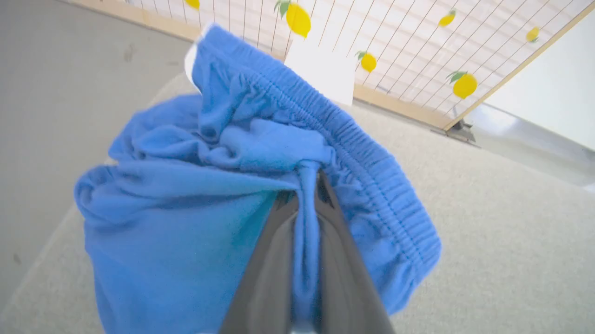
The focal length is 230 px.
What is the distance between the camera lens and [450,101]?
2.639ft

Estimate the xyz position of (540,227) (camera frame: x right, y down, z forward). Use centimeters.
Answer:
(32.4, 9.0, 28.3)

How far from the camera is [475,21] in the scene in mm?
593

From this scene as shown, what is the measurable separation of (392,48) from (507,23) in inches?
11.54

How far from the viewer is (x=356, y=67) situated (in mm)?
781

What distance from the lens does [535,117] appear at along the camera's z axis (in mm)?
972

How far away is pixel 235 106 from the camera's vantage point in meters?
0.139

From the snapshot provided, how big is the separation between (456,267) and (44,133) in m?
0.897

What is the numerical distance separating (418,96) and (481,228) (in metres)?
0.676

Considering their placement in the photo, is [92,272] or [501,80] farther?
[501,80]

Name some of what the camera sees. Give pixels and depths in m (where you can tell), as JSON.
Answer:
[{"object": "white card", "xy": [320, 72], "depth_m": 0.698}, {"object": "blue garment", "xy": [195, 209]}]

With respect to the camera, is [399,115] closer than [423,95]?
No

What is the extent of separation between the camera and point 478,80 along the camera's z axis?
719 millimetres

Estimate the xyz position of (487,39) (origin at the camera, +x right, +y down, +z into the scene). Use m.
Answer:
(0.546, -0.336, 0.619)

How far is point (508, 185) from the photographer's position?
31.3 cm

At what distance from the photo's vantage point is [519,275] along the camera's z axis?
235 mm

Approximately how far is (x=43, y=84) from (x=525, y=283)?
1112 millimetres

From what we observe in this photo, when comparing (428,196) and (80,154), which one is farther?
(80,154)
